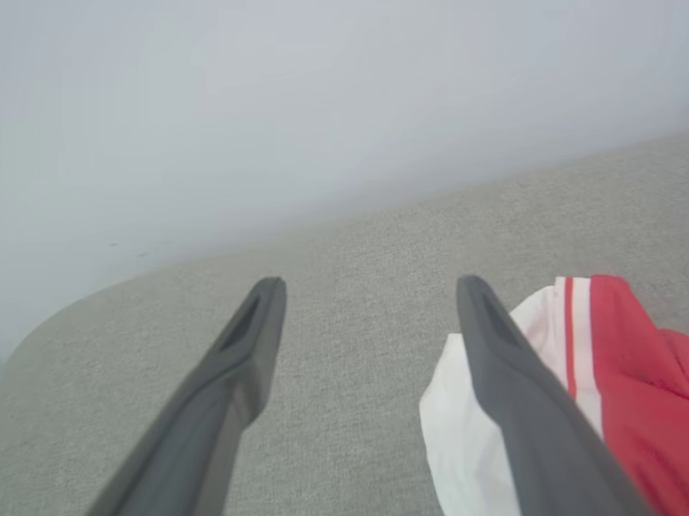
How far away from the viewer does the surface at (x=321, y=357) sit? about 0.271 m
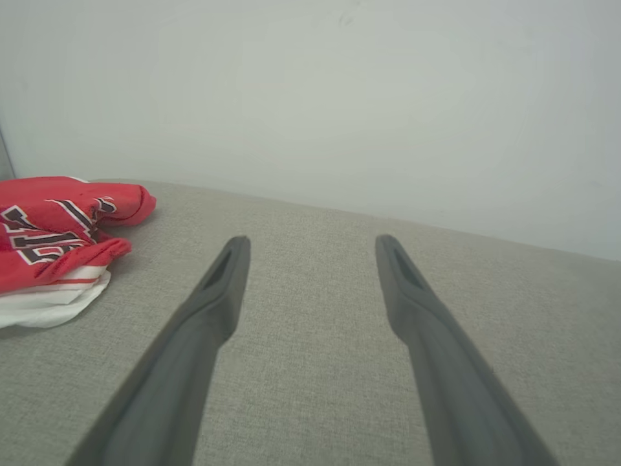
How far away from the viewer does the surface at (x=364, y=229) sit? about 0.431 m
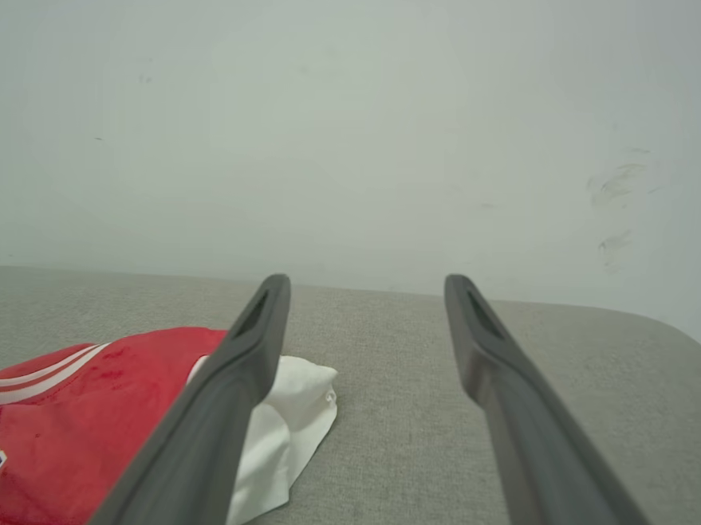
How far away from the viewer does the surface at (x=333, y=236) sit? about 0.663 m
